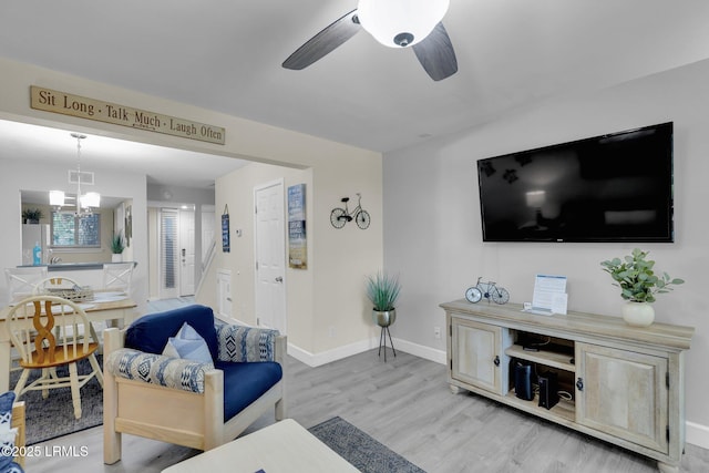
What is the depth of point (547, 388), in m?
2.355
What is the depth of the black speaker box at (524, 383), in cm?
246.9
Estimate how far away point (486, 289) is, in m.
2.941
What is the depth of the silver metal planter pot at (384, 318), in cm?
357.6
